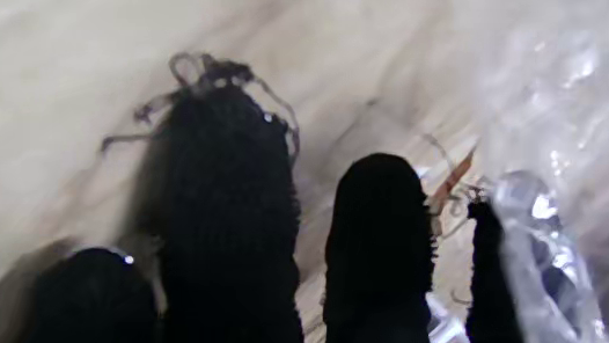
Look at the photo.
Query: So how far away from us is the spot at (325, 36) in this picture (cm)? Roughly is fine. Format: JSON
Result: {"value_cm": 10}
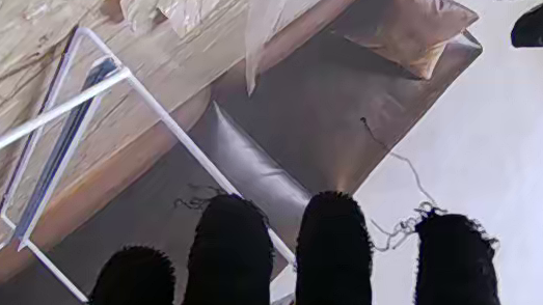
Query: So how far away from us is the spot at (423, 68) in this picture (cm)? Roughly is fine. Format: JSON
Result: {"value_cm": 84}
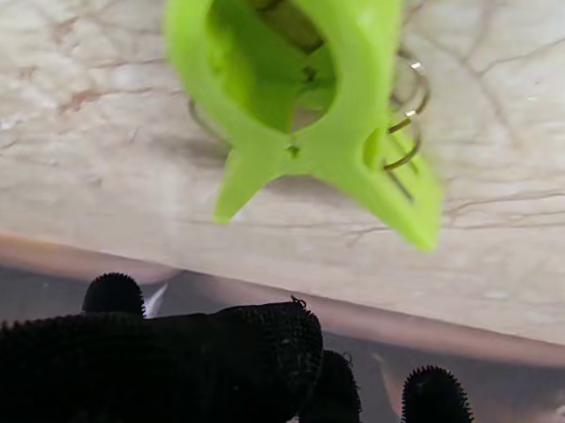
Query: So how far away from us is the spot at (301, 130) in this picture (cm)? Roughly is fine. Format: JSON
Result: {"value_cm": 13}
